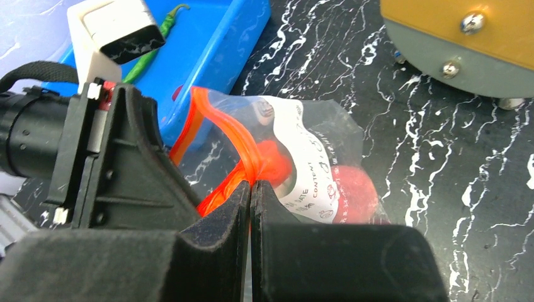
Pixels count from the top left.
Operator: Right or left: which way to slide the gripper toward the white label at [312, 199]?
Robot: Right
